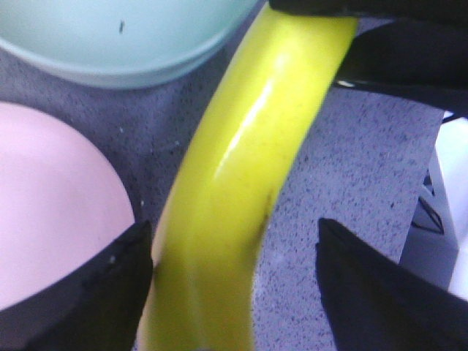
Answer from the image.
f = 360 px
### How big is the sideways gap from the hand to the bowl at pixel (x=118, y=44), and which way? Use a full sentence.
The arm's lateral step to align the jaws with the bowl at pixel (x=118, y=44) is 3.3 inches to the left.

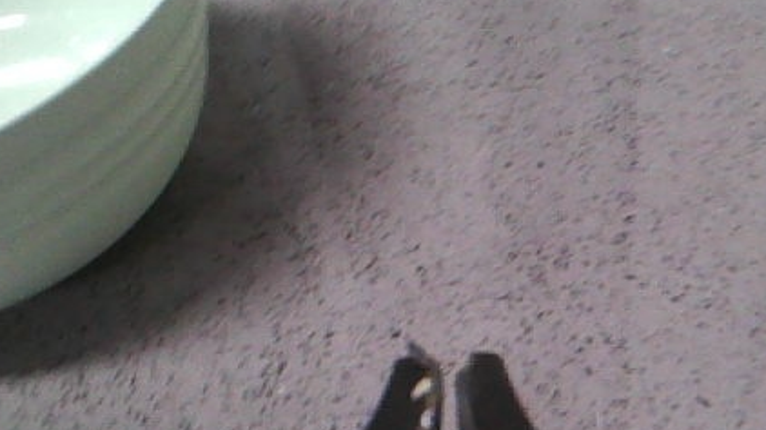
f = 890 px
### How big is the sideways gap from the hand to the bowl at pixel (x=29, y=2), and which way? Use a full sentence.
The arm's lateral step to align the jaws with the bowl at pixel (x=29, y=2) is 6.4 inches to the left.

